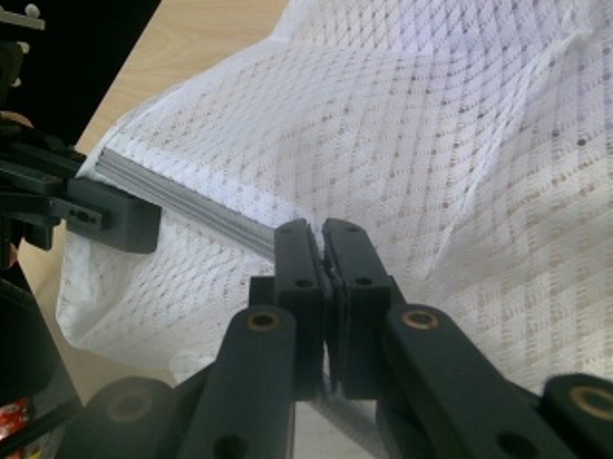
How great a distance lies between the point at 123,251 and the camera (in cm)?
15.0

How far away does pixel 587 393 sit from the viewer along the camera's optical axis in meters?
0.057

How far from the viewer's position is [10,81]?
0.192 meters

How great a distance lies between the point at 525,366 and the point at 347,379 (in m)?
0.075

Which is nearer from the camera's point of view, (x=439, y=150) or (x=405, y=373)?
(x=405, y=373)

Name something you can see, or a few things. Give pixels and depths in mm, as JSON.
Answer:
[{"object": "grey zipper strip", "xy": [182, 203], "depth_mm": 145}]

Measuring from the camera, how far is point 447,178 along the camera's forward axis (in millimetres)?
151

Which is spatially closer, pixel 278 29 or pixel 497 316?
pixel 497 316

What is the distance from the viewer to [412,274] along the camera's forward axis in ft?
0.476

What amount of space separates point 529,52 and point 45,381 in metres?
1.376

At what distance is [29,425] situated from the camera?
115.9 centimetres

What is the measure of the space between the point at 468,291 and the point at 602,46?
82 millimetres

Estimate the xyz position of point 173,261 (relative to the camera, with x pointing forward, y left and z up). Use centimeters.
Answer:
(15.5, 5.1, -1.2)

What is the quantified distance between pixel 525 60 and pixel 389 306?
0.115 m

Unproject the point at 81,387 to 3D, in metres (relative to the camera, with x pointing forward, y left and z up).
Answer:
(0.258, 0.145, -0.102)

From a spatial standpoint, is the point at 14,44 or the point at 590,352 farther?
the point at 14,44

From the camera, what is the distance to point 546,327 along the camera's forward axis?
0.413ft

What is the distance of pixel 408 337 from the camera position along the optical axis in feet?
0.216
